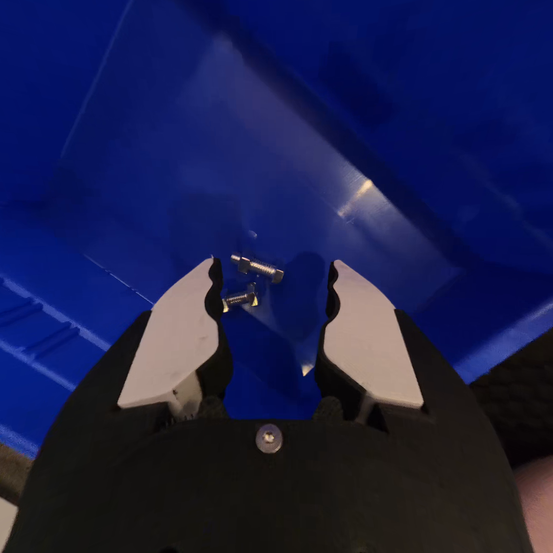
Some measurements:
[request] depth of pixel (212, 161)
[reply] ~0.15 m
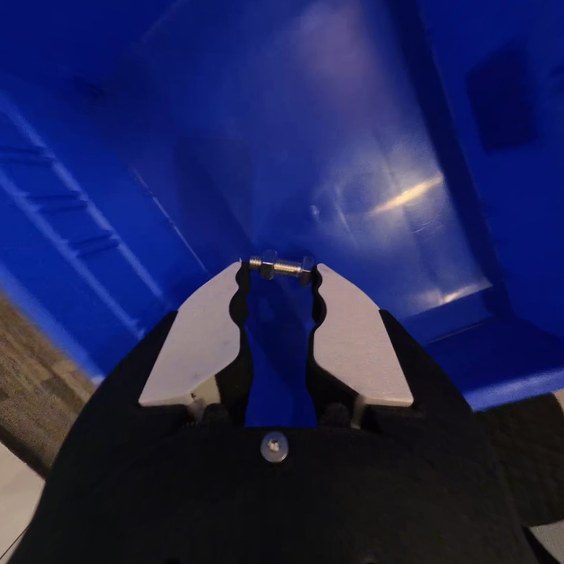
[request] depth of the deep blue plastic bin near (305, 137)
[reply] ~0.14 m
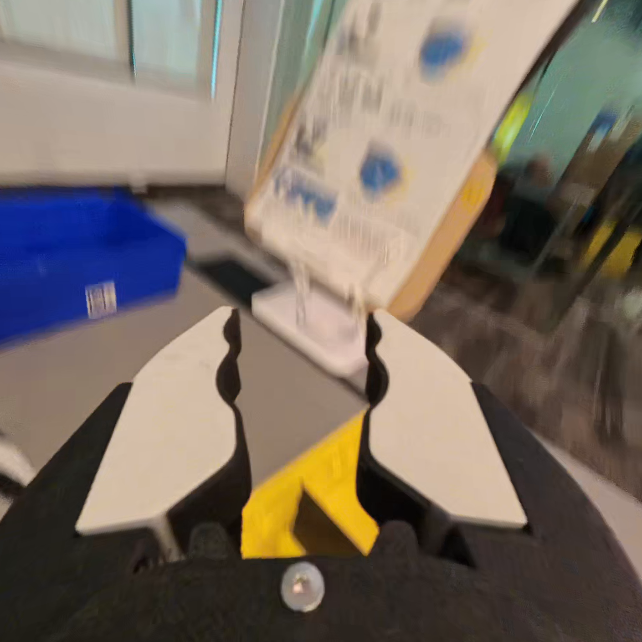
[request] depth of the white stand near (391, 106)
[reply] ~0.49 m
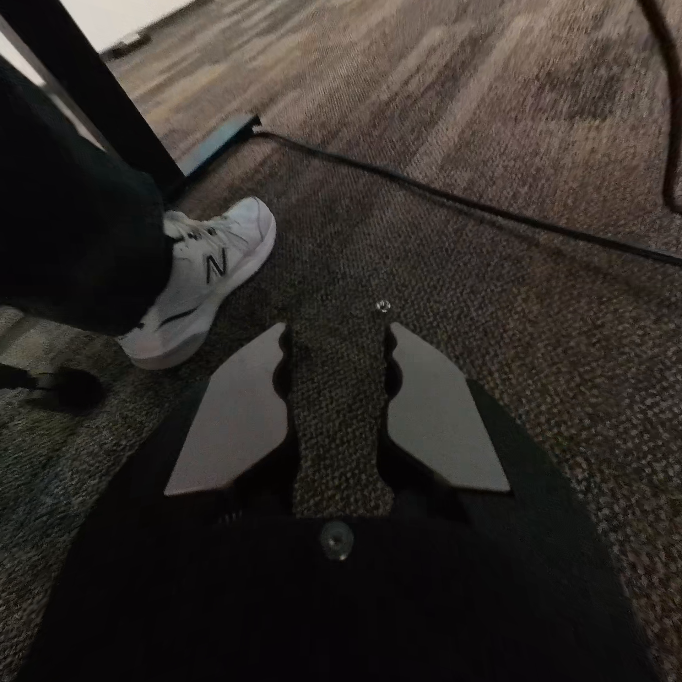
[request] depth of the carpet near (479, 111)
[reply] ~0.51 m
